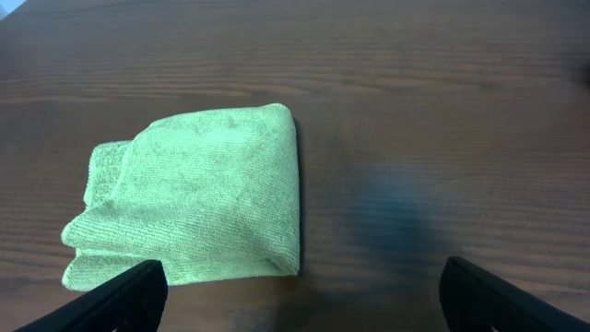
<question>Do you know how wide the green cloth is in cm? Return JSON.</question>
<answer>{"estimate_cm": 14.7}</answer>
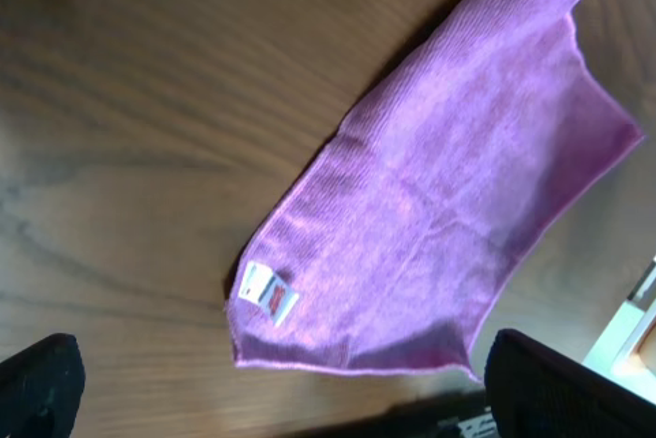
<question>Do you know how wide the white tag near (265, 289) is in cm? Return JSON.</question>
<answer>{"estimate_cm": 2.0}</answer>
